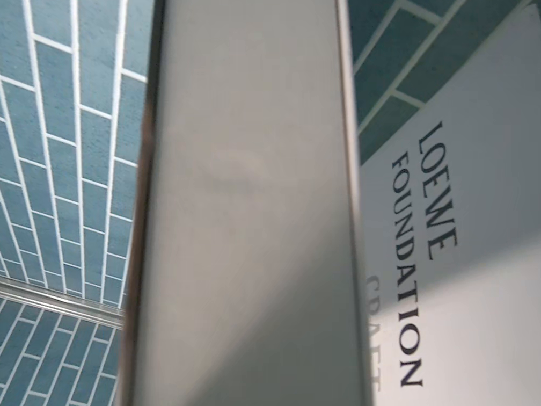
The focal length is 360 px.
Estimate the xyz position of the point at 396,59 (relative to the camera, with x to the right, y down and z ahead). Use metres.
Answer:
(0.107, -0.115, 0.333)

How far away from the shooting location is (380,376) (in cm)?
20.4

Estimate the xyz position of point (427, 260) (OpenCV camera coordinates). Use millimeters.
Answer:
(81, 29, 199)

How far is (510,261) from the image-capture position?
0.510 ft

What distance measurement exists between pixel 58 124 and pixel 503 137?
429 millimetres

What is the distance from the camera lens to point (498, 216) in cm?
16.8

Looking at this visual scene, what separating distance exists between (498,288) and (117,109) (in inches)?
14.71

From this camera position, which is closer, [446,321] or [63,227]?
[446,321]

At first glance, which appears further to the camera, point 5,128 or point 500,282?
point 5,128

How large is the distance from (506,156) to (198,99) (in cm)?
15.9

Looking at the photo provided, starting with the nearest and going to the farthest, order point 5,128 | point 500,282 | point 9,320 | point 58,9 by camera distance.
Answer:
point 500,282 < point 58,9 < point 5,128 < point 9,320

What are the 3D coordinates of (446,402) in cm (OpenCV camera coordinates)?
(7.5, 8.1, 16.1)

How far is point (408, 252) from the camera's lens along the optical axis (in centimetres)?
21.4

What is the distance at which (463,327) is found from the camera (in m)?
0.166

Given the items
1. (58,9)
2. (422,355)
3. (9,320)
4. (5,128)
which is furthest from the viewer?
(9,320)

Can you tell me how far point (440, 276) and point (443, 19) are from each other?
21.3 centimetres

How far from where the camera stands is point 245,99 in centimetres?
6.8

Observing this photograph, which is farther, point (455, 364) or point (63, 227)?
point (63, 227)

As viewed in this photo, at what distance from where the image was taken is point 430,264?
0.643ft

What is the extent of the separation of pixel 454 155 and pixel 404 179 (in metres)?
0.039

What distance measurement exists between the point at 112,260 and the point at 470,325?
0.620 meters

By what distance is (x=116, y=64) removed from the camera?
1.154ft

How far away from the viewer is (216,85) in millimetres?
69
